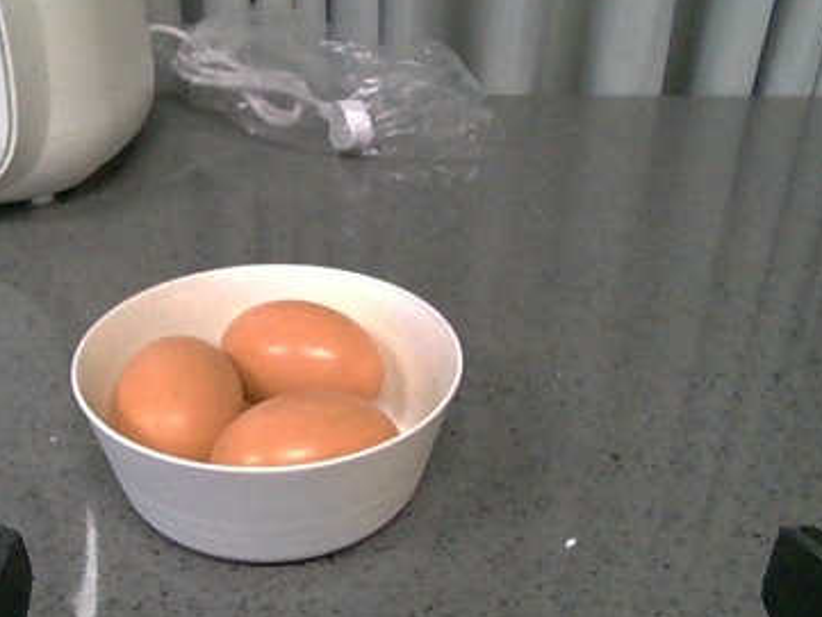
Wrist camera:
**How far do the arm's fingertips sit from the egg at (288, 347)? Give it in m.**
0.194 metres

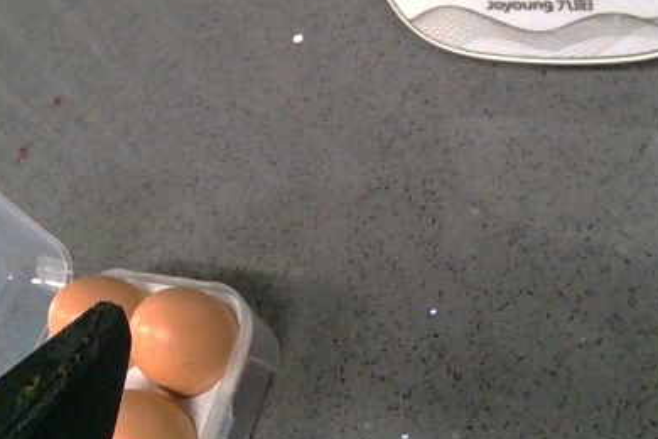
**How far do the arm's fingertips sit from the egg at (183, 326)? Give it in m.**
0.176 metres

